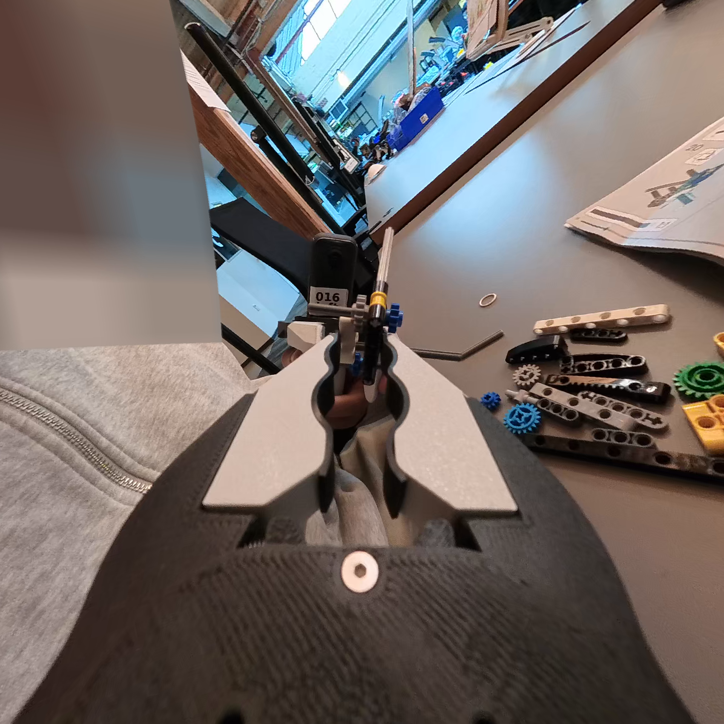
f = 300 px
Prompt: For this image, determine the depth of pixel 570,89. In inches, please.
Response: 20.7 in

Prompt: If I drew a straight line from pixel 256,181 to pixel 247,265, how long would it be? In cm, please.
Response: 298.6 cm

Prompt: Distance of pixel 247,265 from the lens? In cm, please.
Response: 441.4 cm

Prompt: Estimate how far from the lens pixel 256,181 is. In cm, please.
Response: 166.4 cm

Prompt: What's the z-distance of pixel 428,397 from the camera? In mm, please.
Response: 93 mm

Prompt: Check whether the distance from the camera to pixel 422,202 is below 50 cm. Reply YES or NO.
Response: NO

